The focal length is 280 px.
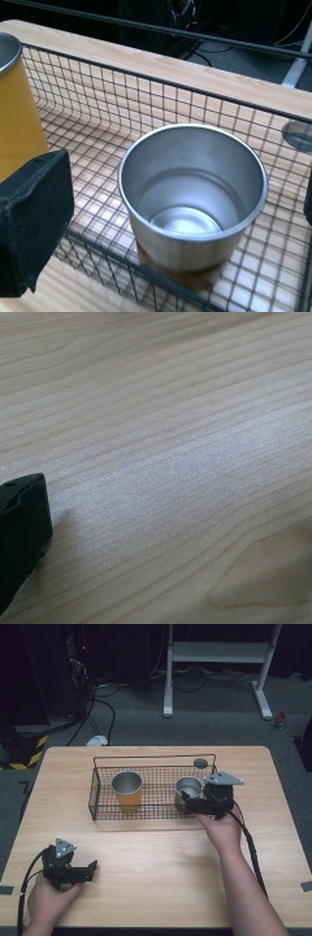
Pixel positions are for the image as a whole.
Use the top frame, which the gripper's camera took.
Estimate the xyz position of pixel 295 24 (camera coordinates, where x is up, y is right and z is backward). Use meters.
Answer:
(0.797, 0.844, -1.668)

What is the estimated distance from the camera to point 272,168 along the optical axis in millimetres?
260

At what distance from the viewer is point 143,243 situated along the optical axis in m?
0.153

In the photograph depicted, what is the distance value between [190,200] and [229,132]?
11.2 centimetres

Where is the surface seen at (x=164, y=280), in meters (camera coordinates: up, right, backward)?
(-0.052, 0.004, -0.118)

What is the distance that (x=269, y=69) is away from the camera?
1.541m

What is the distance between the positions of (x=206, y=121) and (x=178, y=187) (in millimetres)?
121

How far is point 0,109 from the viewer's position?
193 mm

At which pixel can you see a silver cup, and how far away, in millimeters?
[193, 195], 217 millimeters

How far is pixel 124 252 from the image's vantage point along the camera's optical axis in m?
0.210

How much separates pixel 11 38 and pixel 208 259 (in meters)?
0.208

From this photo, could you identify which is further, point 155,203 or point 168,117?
point 168,117

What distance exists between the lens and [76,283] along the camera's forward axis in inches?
7.76

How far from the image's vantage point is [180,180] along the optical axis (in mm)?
209

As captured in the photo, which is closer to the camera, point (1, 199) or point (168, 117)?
point (1, 199)

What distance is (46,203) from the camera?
74 mm

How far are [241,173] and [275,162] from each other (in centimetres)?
10.6
